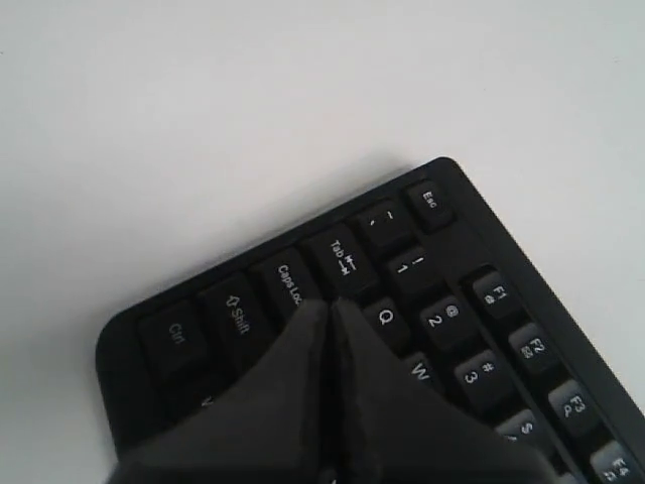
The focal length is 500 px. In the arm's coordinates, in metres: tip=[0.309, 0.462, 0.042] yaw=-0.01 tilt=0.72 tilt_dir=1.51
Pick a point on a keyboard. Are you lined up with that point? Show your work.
Keyboard: at (417, 249)
Going straight down, the gripper lands at: (315, 375)
Offset right in the picture ≈ 0.033 m
Offset up in the picture ≈ 0.039 m
Picture right, in the arm's axes = (cos(yaw), sin(yaw)) = (cos(-0.01), sin(-0.01)) = (1.000, -0.010)
Picture up, in the arm's axes = (-sin(yaw), cos(yaw)) = (0.010, 1.000)
Move = offset right · picture right + offset up · picture up = 0.033 · (1.000, -0.010) + 0.039 · (0.010, 1.000) = (0.033, 0.039) m
New position = tip + move = (0.309, 0.462) + (0.033, 0.039) = (0.342, 0.501) m
Distance to move = √(0.033² + 0.039²) = 0.051 m
Lined up (within 0.02 m)? 0.051 ≥ 0.02, so no
